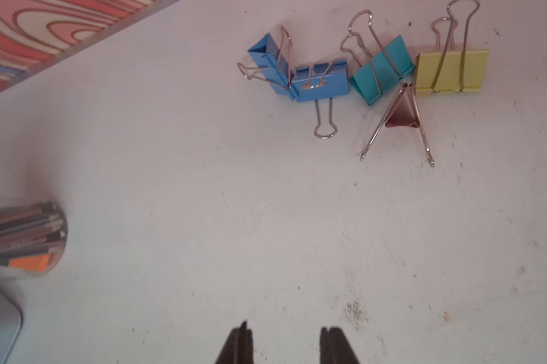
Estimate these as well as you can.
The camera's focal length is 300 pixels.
Query: Which way should the gripper move sideways to line up with the blue clip located at column 319, row 82, left or right?
Result: right
Query: Which vertical direction in the image should the gripper move in to line up with the blue clip located at column 319, row 82?
Result: up
Query: which way from the gripper is the teal binder clip located at column 390, row 67 in the image, left or right?
Result: right
Query: Would moving the gripper ahead by 9cm leave its fingertips short of the teal binder clip located at column 390, row 67? Return a boolean.
Result: true
Query: To get to the blue clip located at column 319, row 82 in this view, which way must the yellow binder clip located at column 452, row 71 slide, left or right?
Result: left
Query: In this image, which way should the gripper move vertically to get farther from the teal binder clip located at column 390, row 67? Answer up or down.
Result: down
